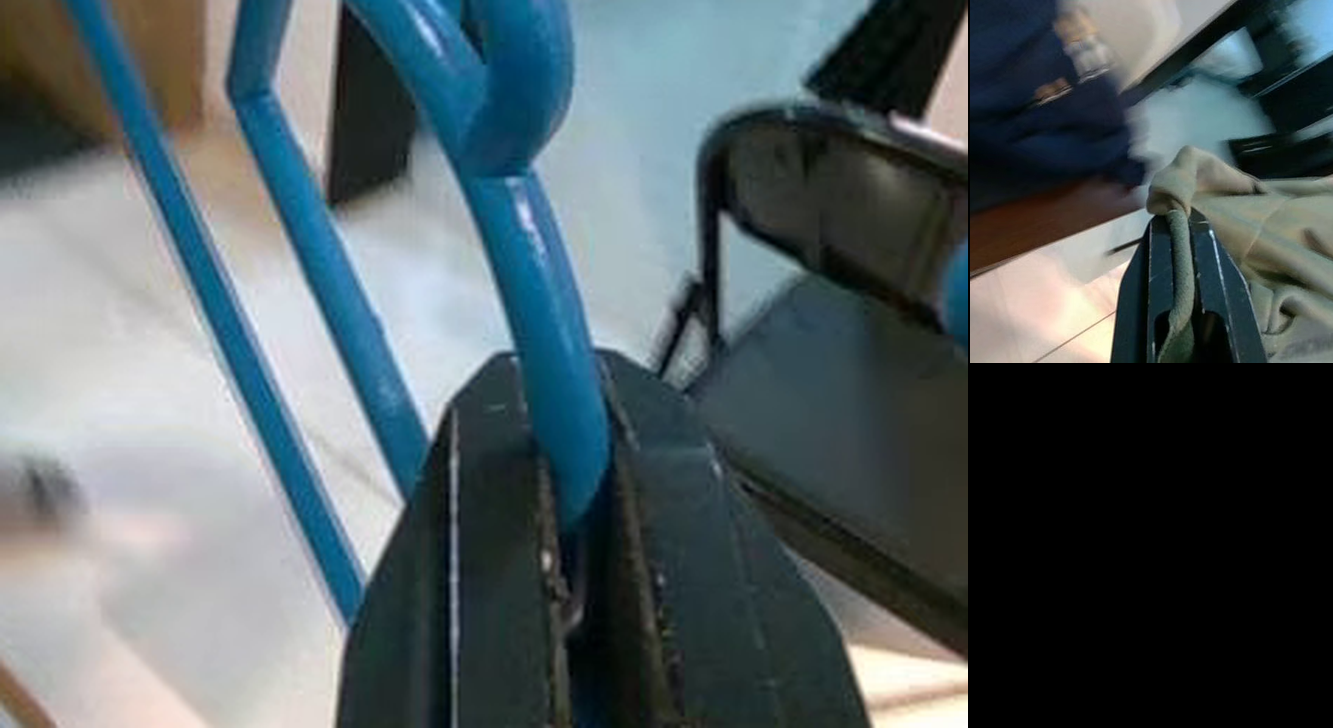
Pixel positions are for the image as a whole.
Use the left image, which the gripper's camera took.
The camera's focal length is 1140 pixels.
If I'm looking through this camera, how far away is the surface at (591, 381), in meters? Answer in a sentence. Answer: Relative to the camera, the surface at (591, 381) sits at a depth of 0.085 meters.
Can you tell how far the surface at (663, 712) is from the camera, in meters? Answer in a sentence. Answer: From the lens, the surface at (663, 712) is about 0.070 meters away.
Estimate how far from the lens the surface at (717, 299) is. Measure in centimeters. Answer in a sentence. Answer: The surface at (717, 299) has a depth from the camera of 96.9 centimeters.
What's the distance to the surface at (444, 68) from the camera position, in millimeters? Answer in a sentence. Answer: Along the camera's viewing axis, the surface at (444, 68) is 81 millimeters out.
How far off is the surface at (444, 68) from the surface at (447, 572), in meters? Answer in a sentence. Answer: In the real scene, the surface at (447, 572) and the surface at (444, 68) are separated by 0.035 meters, point to point.
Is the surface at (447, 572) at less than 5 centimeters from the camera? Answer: no
